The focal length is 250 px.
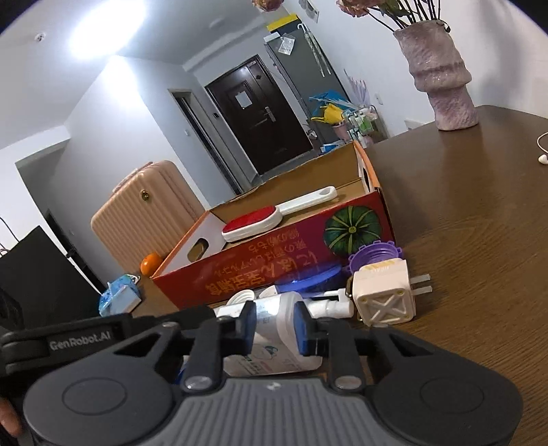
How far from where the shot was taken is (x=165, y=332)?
80 millimetres

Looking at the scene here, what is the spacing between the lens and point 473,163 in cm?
27.5

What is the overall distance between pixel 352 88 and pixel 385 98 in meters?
0.858

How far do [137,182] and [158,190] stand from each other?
0.198ft

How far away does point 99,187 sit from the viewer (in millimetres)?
2846

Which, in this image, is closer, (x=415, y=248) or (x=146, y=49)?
(x=415, y=248)

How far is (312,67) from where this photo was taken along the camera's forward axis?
7.691ft

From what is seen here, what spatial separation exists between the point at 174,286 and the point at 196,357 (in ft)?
0.957

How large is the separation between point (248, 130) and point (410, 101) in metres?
3.880

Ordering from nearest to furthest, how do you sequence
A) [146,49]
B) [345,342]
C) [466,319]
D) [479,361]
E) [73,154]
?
1. [345,342]
2. [479,361]
3. [466,319]
4. [146,49]
5. [73,154]

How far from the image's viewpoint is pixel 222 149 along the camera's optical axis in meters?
3.920

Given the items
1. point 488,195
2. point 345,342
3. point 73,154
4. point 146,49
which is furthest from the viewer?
point 73,154

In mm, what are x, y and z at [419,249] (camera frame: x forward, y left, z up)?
(223, -142, -2)

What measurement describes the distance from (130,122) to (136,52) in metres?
1.062

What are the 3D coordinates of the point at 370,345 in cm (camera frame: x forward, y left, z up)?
(8.2, -3.4, -3.5)

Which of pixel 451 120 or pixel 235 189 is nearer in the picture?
pixel 451 120

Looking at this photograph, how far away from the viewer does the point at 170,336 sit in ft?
0.256

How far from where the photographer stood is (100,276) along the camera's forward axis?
3.725m

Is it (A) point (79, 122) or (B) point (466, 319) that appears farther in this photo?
(A) point (79, 122)

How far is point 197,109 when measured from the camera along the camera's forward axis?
3641 mm

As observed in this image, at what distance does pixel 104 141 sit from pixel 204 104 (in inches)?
80.40

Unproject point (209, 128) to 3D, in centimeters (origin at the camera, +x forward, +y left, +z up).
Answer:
(378.3, 108.0, 197.1)

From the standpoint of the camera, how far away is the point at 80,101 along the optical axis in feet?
7.238
